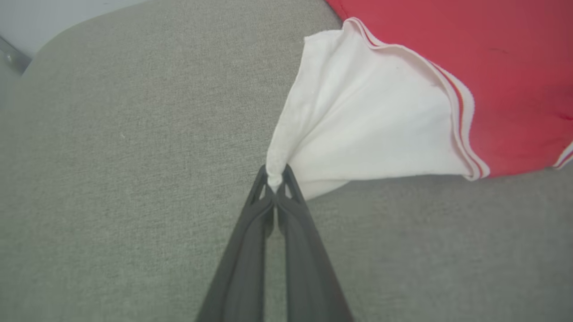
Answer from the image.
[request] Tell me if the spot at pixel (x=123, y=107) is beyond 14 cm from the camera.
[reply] Yes
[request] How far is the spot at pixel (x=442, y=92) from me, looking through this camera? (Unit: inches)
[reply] 6.4 in
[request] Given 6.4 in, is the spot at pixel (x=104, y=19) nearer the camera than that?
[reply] No
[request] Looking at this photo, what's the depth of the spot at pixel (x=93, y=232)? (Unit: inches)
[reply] 6.2 in
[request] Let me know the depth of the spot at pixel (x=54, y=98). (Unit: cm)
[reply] 23.2 cm
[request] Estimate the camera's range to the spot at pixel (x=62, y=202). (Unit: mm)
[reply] 171 mm
